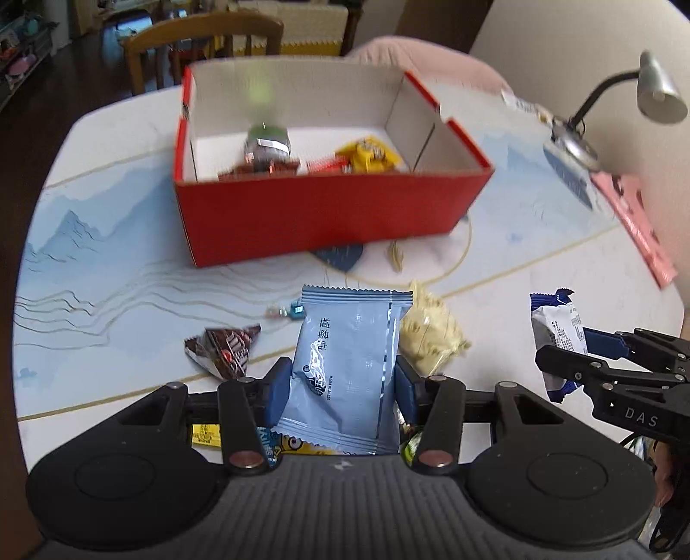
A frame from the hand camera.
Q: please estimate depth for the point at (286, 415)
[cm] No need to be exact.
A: The point at (286, 415) sits about 14 cm away.
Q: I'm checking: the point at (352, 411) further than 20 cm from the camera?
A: No
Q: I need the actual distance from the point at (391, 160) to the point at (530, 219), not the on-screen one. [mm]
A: About 258 mm, straight-line.
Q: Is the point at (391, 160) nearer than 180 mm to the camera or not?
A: No
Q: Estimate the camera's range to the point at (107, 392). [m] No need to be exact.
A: It's roughly 0.21 m from the lens.
